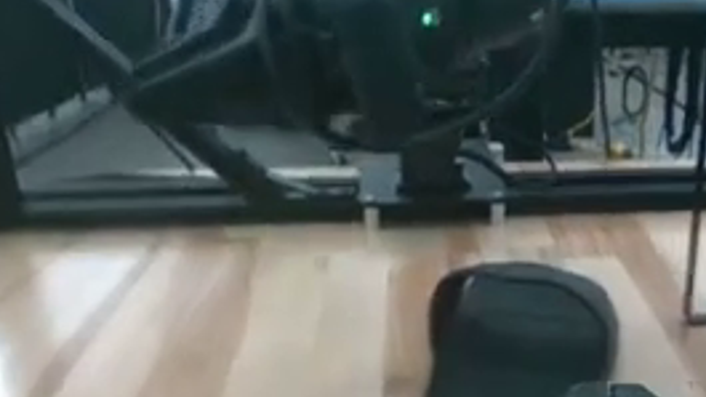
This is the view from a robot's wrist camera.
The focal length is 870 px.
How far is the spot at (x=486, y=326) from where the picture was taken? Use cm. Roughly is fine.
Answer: 48 cm
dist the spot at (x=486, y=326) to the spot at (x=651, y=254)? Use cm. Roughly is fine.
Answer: 24 cm
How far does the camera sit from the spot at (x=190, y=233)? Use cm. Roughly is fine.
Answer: 77 cm
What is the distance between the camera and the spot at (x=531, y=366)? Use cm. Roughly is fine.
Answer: 45 cm
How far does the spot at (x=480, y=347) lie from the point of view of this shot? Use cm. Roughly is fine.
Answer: 47 cm
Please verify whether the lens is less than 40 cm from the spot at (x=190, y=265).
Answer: no
